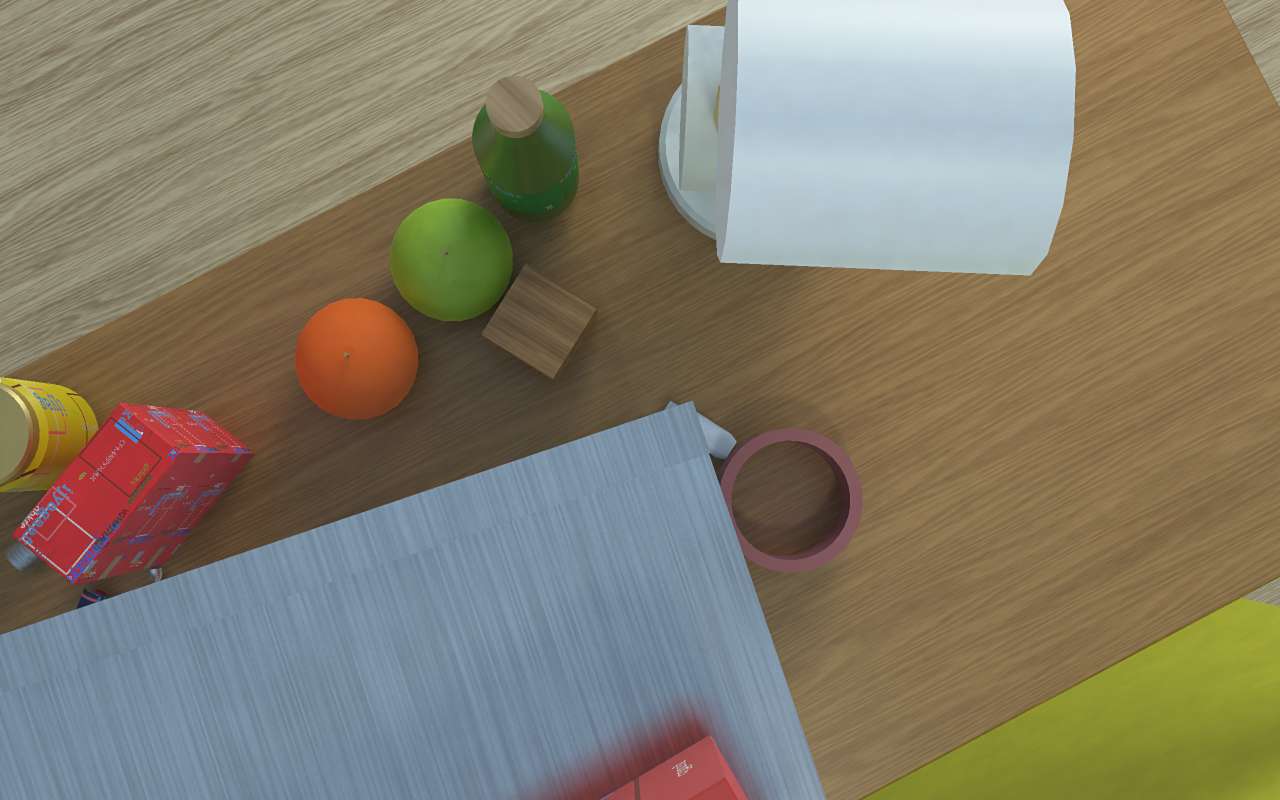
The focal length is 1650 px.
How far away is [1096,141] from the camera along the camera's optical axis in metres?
1.11

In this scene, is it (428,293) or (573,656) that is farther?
(428,293)

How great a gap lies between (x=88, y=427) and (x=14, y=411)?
9.8cm

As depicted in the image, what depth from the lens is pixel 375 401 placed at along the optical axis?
1038 millimetres

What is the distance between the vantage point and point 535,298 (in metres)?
1.05

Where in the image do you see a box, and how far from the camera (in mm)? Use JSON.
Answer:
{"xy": [132, 492], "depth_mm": 906}

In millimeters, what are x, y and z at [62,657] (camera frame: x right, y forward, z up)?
(-176, 504, -79)

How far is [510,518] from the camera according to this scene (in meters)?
0.51

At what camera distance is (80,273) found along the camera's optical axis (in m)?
1.83

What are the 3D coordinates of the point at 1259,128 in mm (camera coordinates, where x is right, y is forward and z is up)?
(418, 1113, 183)

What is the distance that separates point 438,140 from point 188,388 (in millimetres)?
808

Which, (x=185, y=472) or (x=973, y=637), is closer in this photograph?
(x=185, y=472)

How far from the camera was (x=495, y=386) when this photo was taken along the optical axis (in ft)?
3.60

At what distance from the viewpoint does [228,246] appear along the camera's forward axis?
6.033 ft

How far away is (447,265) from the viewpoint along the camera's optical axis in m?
1.03

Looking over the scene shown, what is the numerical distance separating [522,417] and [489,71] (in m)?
0.85

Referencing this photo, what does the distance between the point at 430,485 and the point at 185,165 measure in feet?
2.92

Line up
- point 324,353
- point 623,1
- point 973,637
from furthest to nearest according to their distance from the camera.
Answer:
1. point 623,1
2. point 973,637
3. point 324,353
